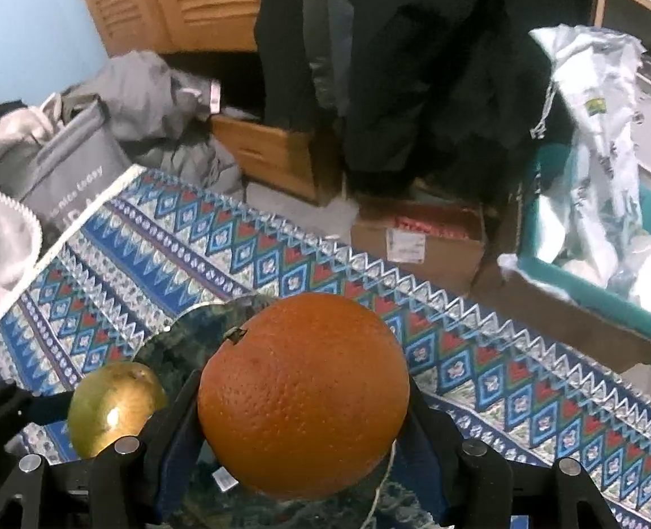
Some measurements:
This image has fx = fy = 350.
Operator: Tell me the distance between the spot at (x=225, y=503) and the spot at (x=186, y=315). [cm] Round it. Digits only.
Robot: 18
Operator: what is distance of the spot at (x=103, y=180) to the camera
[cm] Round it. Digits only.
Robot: 50
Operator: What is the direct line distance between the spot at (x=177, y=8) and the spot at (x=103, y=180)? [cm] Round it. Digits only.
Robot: 45
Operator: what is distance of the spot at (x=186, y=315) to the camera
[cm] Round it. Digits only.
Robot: 31
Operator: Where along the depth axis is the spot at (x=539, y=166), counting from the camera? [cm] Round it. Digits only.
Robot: 44
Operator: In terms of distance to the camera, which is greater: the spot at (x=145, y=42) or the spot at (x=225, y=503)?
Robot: spot at (x=145, y=42)
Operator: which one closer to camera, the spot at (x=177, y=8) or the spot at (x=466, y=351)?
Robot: spot at (x=466, y=351)
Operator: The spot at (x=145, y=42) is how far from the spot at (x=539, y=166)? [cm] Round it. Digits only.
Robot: 96
